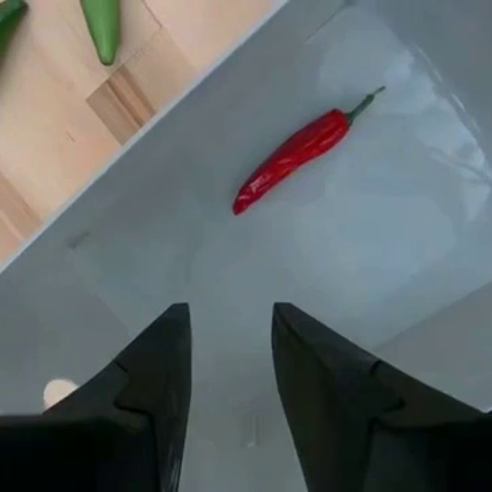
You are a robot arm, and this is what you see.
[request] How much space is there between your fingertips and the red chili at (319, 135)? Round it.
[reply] 9 cm
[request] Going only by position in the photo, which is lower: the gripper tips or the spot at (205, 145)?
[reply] the gripper tips
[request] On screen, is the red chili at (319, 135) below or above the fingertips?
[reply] above
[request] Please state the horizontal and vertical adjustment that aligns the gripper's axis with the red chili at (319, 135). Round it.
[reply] 4 cm right, 4 cm up
